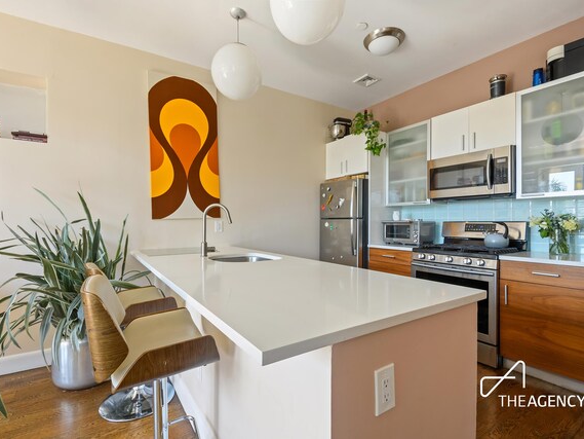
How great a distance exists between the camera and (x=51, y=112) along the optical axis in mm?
2332

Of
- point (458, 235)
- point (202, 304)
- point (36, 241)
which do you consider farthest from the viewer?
point (458, 235)

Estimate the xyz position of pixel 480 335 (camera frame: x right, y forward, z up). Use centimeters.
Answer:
(148, 234, -91)

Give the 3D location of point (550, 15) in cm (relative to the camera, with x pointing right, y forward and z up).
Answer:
(195, 225, 153)

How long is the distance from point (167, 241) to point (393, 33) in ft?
8.69

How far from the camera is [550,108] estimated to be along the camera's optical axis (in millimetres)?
2235

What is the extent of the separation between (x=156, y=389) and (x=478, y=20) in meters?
3.20

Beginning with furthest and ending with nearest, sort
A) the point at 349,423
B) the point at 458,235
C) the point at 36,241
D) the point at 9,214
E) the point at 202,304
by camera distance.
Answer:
1. the point at 458,235
2. the point at 9,214
3. the point at 36,241
4. the point at 202,304
5. the point at 349,423

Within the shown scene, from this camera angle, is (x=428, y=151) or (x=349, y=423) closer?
(x=349, y=423)

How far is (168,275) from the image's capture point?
1.40m

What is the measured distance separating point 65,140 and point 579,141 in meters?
3.87

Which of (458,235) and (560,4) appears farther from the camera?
(458,235)

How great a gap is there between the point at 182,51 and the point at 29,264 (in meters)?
2.20

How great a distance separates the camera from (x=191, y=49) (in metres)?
2.69

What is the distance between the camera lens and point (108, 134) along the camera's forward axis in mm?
2545

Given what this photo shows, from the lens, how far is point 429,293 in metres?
1.02

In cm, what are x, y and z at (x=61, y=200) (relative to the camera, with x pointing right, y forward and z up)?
(-185, 236, 15)

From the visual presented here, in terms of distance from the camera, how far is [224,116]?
10.2ft

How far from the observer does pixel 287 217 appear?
3.55 meters

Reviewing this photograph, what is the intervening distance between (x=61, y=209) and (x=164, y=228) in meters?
0.80

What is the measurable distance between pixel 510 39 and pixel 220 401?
344cm

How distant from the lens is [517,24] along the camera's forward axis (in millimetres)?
2340

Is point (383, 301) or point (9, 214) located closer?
point (383, 301)
